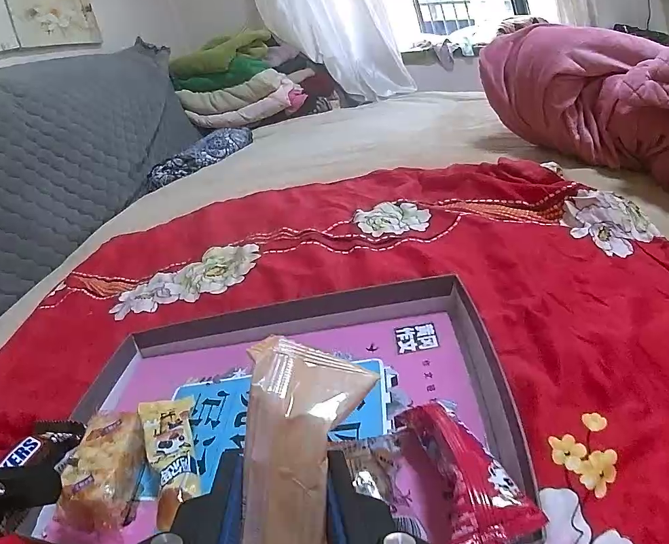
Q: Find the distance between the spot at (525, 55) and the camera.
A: 0.624 metres.
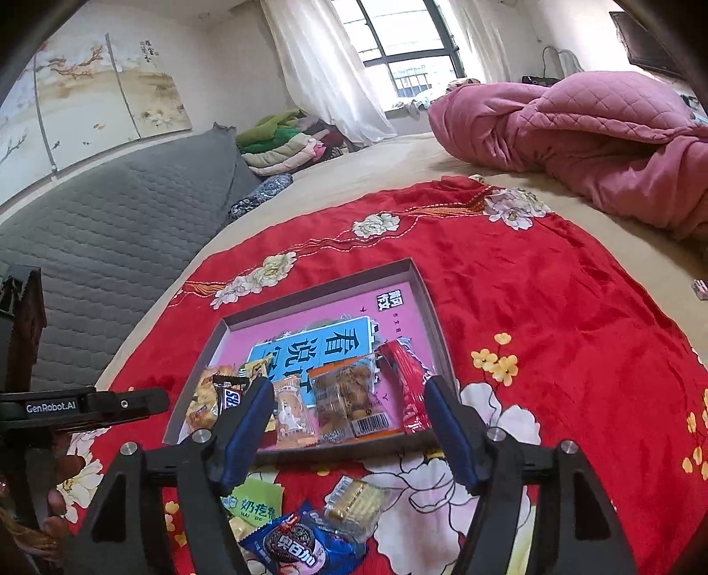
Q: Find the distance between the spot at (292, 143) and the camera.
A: 1.606 metres.
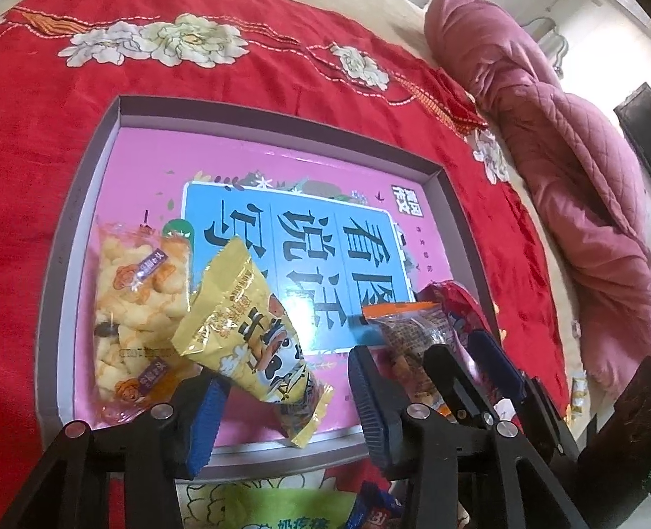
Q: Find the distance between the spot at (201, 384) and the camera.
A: 0.086 metres.
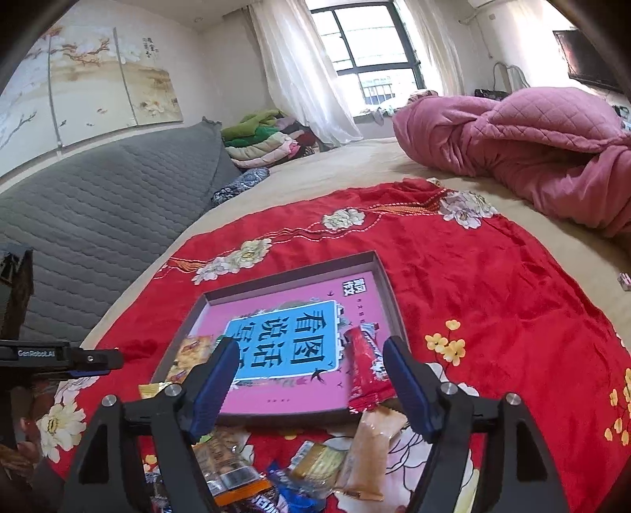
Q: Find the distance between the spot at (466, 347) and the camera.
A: 0.196 metres.
